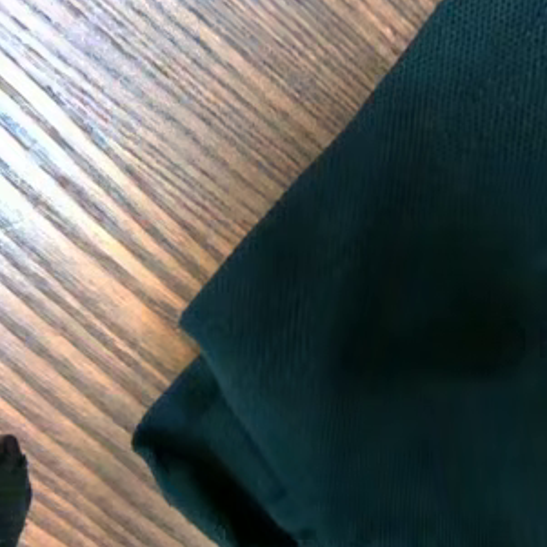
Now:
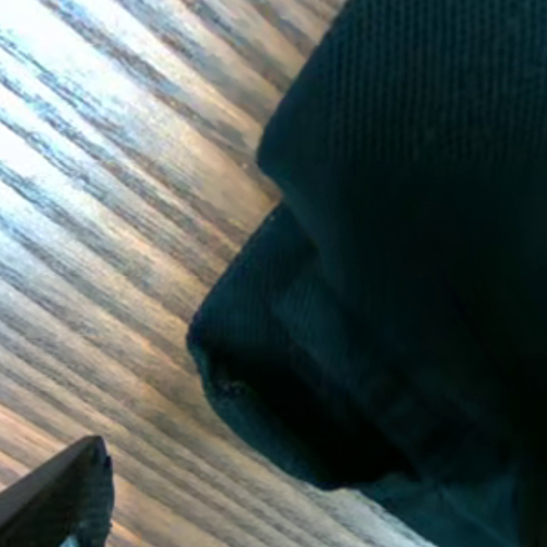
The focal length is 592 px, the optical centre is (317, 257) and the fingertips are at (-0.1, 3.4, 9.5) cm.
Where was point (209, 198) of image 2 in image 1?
[151, 349]
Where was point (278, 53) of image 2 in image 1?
[204, 263]
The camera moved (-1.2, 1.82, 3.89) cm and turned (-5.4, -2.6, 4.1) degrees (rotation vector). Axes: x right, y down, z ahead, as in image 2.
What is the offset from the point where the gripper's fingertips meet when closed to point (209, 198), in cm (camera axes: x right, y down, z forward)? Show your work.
In image 1: (151, 349)
Lens distortion: small
With the camera's turn undone = (151, 349) rotated by (5.4, 2.6, -4.1) degrees = (186, 302)
Disparity in y = 302 - 198 = 104 px
Pixels from centre = 302 - 257 = 45 px
Depth = (focal length * move down - pixels from centre * move ahead) / disparity = (592 * 1.82 - 45 * 3.89) / 104 = (1077.44 - 175.05) / 104 = 902.39 / 104 = 8.7 cm
Right of the camera = (x - centre x) * depth / focal length = (209 - 317) * 8.7 / 592 = -1.6 cm
Down from the camera = (y - centre y) * depth / focal length = (198 - 257) * 8.7 / 592 = -0.9 cm
Offset = (right, down, depth) - fingertips = (-1.6, -0.9, 8.7) - (-0.1, 3.4, 9.5) = (-1.5, -4.3, -0.8) cm
Would closing now pinch that exact spot? no
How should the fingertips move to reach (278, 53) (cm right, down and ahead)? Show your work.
In image 1: (204, 263)
Lens distortion: small
With the camera's turn undone = (204, 263) rotated by (5.4, 2.6, -4.1) degrees = (230, 214)
Disparity in y = 214 - 53 = 161 px
Pixels from centre = 214 - 257 = -43 px
Depth = (focal length * move down - pixels from centre * move ahead) / disparity = (592 * 1.82 - (-43) * 3.89) / 161 = (1077.44 - (-167.27)) / 161 = 1244.71 / 161 = 7.7 cm
Right of the camera = (x - centre x) * depth / focal length = (278 - 317) * 7.7 / 592 = -0.5 cm
Down from the camera = (y - centre y) * depth / focal length = (53 - 257) * 7.7 / 592 = -2.7 cm
Offset = (right, down, depth) - fingertips = (-0.5, -2.7, 7.7) - (-0.1, 3.4, 9.5) = (-0.4, -6.1, -1.8) cm
Would closing now pinch that exact spot? no
